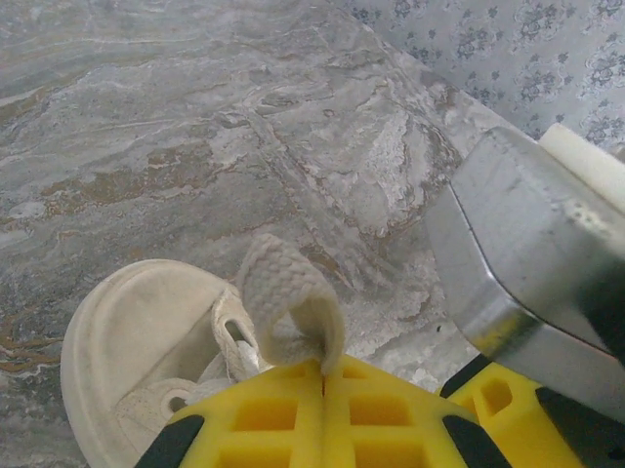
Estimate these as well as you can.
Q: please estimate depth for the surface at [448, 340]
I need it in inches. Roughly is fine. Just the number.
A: 11
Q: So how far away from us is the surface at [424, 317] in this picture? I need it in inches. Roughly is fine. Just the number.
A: 11
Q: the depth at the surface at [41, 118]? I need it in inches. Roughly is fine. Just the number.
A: 10
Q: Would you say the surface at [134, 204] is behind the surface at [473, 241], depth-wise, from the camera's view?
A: Yep
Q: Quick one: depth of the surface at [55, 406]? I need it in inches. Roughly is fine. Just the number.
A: 7
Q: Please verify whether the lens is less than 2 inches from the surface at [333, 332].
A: Nope
